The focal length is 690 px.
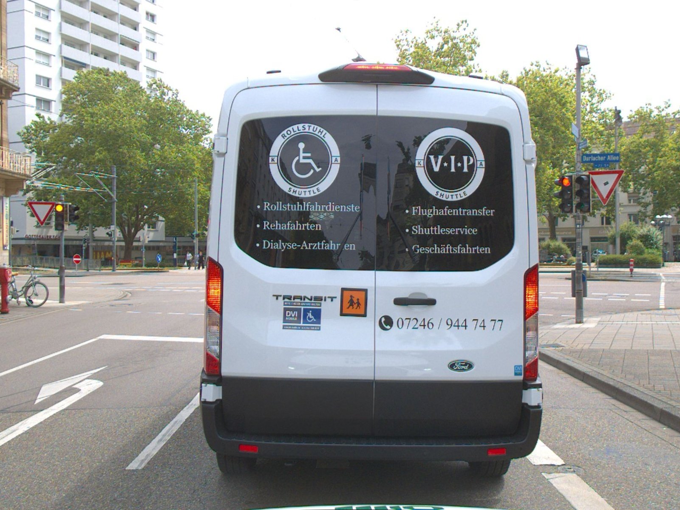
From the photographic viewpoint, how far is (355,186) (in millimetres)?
3855

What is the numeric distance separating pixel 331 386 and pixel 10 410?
474 cm

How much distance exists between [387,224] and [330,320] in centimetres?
61

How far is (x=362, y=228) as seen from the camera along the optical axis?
376cm

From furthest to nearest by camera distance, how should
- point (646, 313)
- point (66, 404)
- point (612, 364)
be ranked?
point (646, 313), point (612, 364), point (66, 404)

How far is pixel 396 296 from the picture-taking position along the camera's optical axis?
374 centimetres

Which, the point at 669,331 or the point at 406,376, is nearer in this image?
the point at 406,376

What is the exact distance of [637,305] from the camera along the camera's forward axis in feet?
62.3

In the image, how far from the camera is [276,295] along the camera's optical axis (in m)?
3.75

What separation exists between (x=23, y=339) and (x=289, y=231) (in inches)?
442

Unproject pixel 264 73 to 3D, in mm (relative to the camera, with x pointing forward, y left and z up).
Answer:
(3907, 429, 982)

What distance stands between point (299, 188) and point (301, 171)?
0.11 m

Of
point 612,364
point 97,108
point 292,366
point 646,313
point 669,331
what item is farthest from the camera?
point 97,108

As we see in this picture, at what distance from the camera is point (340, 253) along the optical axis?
149 inches

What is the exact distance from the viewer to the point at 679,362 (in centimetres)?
872

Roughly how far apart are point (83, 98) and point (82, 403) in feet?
254

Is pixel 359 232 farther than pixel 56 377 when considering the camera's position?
No

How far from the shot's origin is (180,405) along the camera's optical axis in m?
6.93

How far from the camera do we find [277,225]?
3.79 m

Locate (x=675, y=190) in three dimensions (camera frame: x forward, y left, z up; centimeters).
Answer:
(7631, -3766, 695)

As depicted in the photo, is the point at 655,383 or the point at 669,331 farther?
the point at 669,331

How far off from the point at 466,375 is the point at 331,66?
1.81 m

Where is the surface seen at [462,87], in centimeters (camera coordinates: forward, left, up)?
(388, -69, 90)
